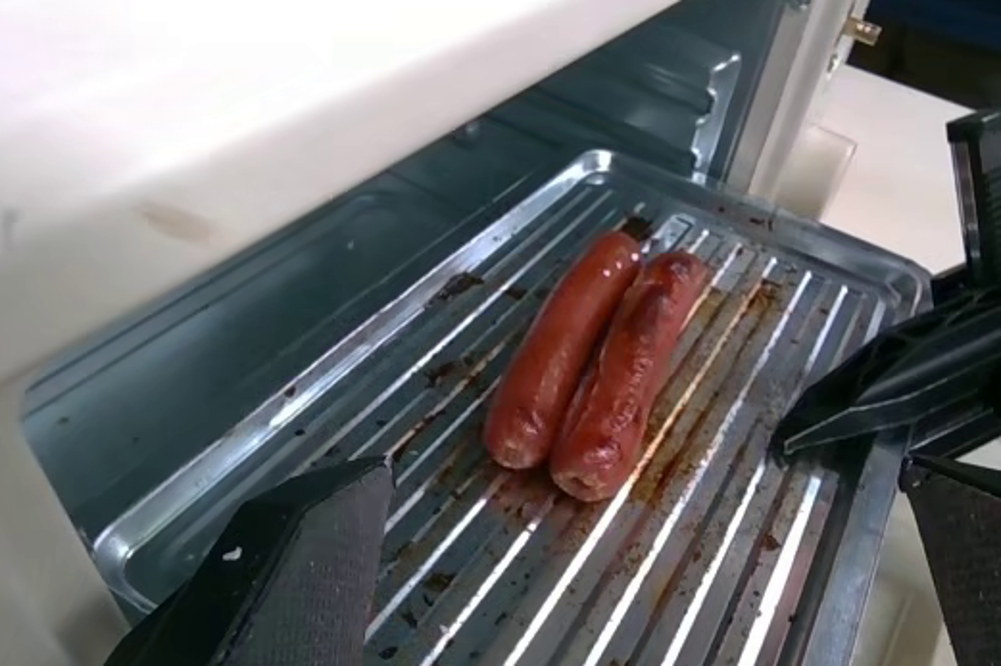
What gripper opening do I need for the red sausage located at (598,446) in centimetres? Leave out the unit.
1.9
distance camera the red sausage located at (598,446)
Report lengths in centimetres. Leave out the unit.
18.2
